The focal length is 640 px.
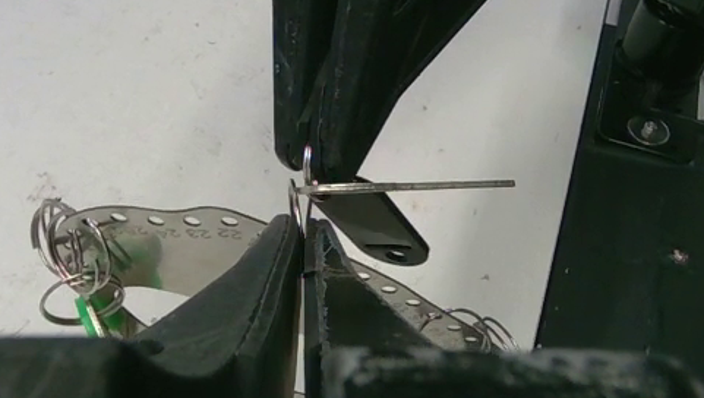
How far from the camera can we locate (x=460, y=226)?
44.0 cm

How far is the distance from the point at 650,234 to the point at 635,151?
0.073 m

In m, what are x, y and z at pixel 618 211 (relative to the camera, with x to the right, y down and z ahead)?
(0.183, 0.008, 0.445)

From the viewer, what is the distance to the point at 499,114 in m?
0.500

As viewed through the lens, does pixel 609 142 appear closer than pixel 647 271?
No

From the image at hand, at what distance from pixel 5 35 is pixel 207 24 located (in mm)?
181

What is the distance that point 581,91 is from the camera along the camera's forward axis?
51.7 centimetres

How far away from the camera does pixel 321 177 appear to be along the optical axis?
0.482 feet

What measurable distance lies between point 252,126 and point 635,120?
0.965 feet

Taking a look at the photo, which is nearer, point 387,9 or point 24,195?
point 387,9

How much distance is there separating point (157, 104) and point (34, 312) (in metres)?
0.186

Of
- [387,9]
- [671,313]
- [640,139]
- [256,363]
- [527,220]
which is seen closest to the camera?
[256,363]

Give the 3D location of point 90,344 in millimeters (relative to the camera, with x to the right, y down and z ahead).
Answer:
(-15, 8, 35)

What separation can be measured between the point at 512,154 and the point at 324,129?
0.361m

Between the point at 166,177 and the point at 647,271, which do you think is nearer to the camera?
the point at 647,271

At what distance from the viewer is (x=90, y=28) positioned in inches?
21.69

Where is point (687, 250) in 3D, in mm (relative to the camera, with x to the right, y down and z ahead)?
(220, 34, 426)

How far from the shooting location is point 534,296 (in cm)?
41.0

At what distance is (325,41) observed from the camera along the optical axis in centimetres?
13.9

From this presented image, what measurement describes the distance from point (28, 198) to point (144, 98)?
0.118 meters

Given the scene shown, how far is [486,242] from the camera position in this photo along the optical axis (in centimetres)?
43.4

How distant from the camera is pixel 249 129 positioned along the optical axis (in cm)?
48.7

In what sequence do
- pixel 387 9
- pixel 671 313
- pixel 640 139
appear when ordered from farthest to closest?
pixel 640 139 → pixel 671 313 → pixel 387 9
